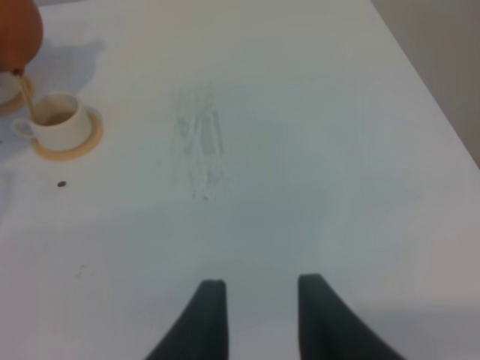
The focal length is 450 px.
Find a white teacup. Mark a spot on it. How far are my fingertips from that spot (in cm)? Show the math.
Where the fingertips would meet: at (256, 298), depth: about 12.0 cm
White teacup: at (61, 127), depth: about 44.0 cm
Forward = object depth - fingertip depth = 44.0 - 12.0 = 32.0 cm
Right of the fingertips: about -17.6 cm
Down from the fingertips: about -8.4 cm
Straight-line distance = sqrt(forward^2 + right^2 + down^2) = sqrt(32.0^2 + (-17.6)^2 + (-8.4)^2) = 37.5 cm
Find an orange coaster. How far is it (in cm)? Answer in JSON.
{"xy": [88, 145], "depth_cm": 47.8}
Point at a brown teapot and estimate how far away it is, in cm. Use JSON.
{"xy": [20, 20], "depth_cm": 40.0}
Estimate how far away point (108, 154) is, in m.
0.476
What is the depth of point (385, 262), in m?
0.388
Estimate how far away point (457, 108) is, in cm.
58.5
